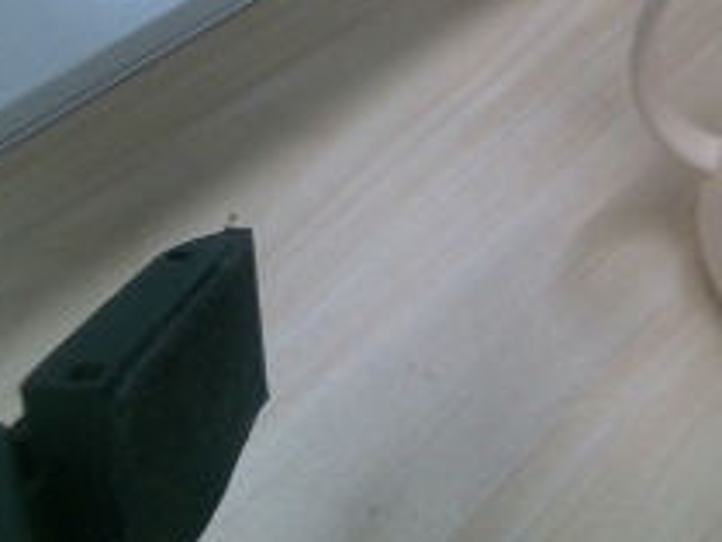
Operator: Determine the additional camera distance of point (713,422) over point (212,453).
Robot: 0.079 metres.
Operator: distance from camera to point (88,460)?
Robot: 0.069 metres.
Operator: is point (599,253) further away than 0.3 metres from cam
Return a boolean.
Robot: False
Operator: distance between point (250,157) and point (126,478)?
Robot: 0.138 metres.
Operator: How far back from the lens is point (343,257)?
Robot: 0.186 metres.
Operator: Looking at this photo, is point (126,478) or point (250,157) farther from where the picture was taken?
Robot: Point (250,157).
